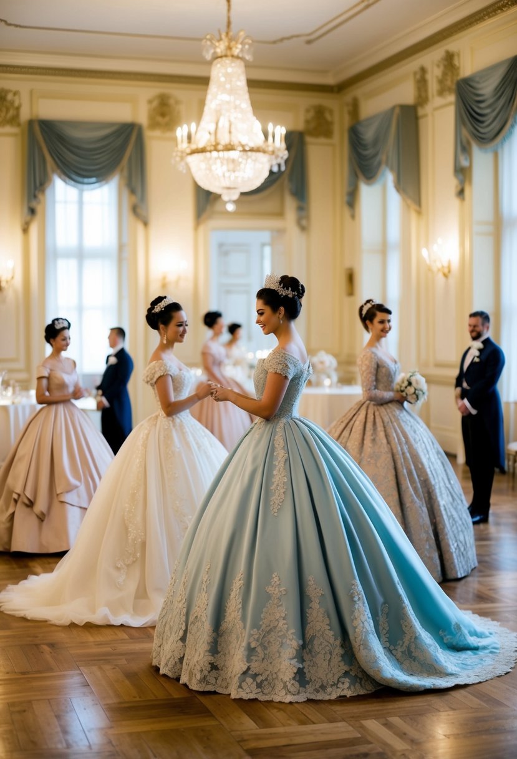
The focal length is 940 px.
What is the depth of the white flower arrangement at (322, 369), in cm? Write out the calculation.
Edge pixels: (324, 351), (324, 387)
Actual span ≈ 35.6 cm
Apparent span = 387 - 351 = 36 px
Depth = focal length * actual span / apparent span = 940 * 35.6 / 36 = 929.6 cm
